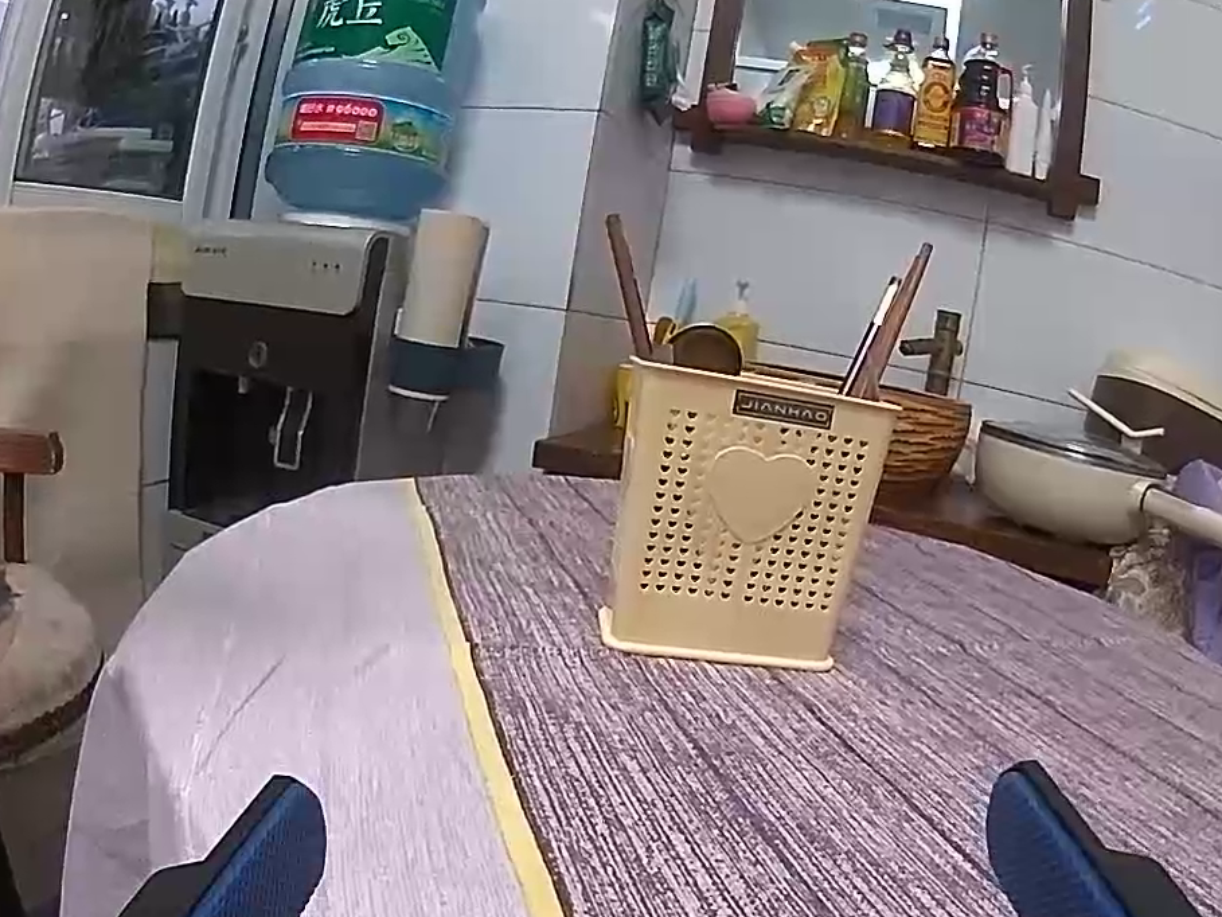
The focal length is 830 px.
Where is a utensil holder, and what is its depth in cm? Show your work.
Position in the image: (740, 519)
Edges: (620, 503), (861, 536)
Span in pixels = sqrt((861 - 620)**2 + (536 - 503)**2) = 243 px
Physical span ~ 13.1 cm
Depth = focal length * physical span / span in pixels = 830 * 13.1 / 243 = 44.7 cm
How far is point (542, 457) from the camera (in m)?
1.106
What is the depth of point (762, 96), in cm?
130.2
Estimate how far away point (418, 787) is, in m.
0.282
